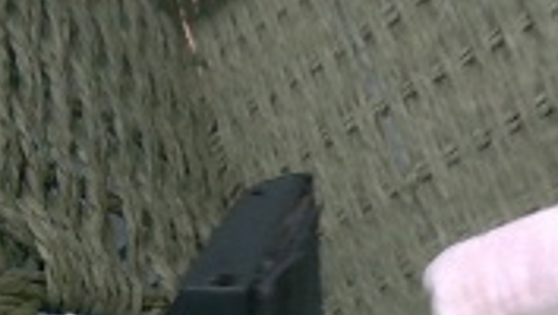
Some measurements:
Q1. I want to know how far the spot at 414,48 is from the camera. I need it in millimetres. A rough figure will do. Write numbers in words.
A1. two hundred twenty-six millimetres

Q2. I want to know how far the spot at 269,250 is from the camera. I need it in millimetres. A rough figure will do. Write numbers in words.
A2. eighty-eight millimetres

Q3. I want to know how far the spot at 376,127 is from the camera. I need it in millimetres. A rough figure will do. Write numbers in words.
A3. two hundred twenty-four millimetres

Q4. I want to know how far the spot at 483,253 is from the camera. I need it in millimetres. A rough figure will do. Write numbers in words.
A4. one hundred sixty-seven millimetres

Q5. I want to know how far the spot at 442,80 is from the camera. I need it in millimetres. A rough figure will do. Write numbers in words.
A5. two hundred eighteen millimetres

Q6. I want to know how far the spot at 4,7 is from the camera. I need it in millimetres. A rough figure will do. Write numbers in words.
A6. one hundred eighty-one millimetres

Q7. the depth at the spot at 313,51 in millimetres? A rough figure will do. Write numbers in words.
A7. two hundred forty-six millimetres

